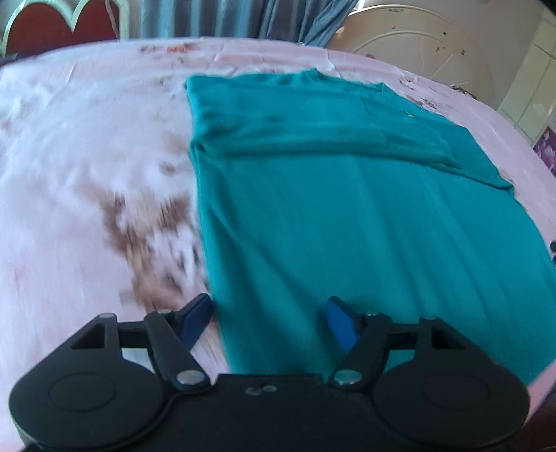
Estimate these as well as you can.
How far away does point (83, 260) sit from the point where this was shot? Roughly is fine.
Somewhere near 0.14 m.

Compared with point (215, 302), is point (372, 154) farther from the camera? (yes/no)
yes

i need the depth for point (479, 345)
Roughly is fine.
Estimated at 0.15 m.

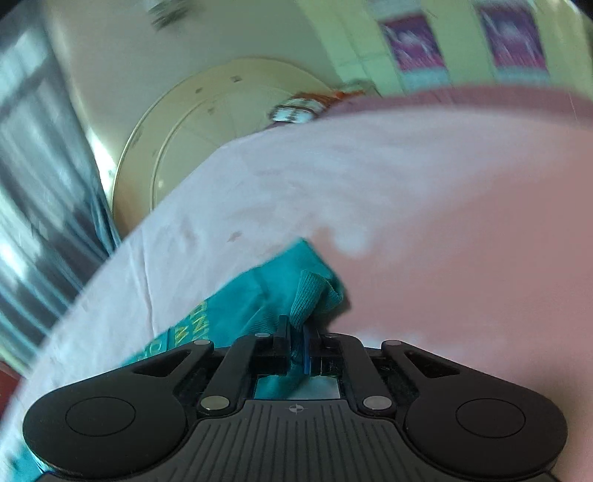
How far away does point (102, 162) sit from the point where this was shot? Roughly is fine.
Somewhere near 1.19 m.

Compared with point (258, 160), is point (404, 67) farther from the camera? (yes/no)
yes

i need the depth for point (220, 261)
Roughly is fine.
Estimated at 0.28 m.

